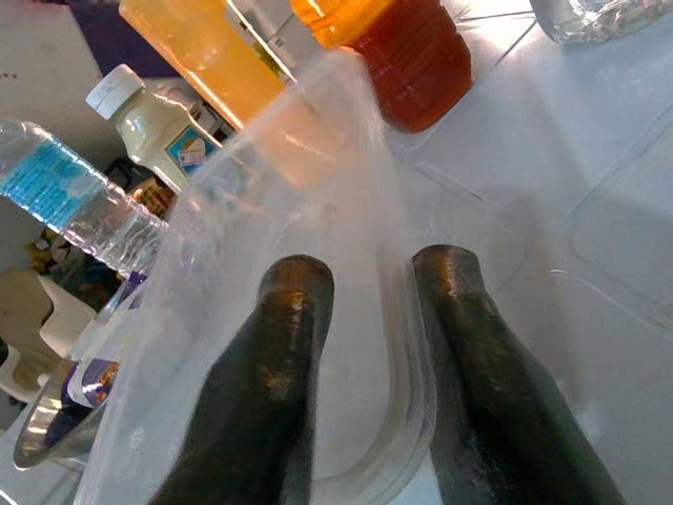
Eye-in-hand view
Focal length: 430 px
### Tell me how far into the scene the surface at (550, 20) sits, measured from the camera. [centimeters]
17.7

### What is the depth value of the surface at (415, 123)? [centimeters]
21.9

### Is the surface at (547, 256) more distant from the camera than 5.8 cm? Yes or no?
yes

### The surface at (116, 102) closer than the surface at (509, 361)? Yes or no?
no

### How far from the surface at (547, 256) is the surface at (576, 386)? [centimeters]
4.0

